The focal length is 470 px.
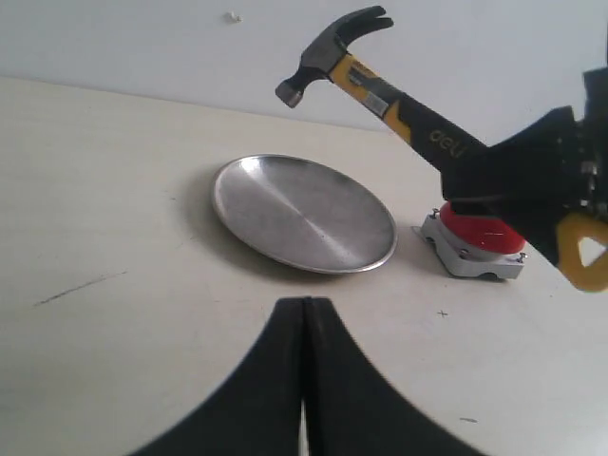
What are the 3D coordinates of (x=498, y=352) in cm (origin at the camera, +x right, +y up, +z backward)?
(17.1, -12.8, -41.2)

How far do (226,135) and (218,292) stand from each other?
0.950ft

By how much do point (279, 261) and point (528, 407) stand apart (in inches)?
9.01

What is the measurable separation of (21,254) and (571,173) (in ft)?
1.202

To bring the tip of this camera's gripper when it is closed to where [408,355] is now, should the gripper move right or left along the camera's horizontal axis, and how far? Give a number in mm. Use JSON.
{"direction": "right", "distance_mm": 84}

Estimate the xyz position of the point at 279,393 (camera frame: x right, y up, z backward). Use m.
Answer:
(-0.004, -0.029, -0.074)

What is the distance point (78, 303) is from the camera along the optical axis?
0.333 meters

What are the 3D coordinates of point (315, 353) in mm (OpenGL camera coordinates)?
(3, -28, -88)

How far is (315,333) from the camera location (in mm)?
95

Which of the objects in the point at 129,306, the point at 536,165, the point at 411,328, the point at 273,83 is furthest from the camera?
the point at 273,83

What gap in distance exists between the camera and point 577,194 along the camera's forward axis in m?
0.213

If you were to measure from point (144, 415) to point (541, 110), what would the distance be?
836mm

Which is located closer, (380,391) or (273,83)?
(380,391)

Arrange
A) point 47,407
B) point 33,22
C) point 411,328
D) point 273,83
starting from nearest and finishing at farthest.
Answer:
point 47,407
point 411,328
point 33,22
point 273,83

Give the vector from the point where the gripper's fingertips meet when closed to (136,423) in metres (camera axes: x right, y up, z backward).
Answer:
(-0.099, -0.094, -0.156)

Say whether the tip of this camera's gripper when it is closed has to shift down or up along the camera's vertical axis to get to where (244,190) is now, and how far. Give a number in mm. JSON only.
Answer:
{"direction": "up", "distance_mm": 50}

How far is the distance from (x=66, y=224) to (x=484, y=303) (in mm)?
393

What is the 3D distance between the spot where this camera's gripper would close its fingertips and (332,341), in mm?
28

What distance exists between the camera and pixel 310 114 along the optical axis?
735 millimetres

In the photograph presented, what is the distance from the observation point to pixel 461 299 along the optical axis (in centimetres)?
46.2

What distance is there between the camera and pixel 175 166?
51.9cm

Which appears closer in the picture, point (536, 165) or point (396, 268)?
point (536, 165)

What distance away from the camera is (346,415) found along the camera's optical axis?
68 millimetres

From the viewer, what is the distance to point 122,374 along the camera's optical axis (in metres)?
0.298

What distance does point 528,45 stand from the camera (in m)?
0.763

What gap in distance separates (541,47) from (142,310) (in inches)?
29.34

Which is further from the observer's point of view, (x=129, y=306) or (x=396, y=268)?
(x=396, y=268)
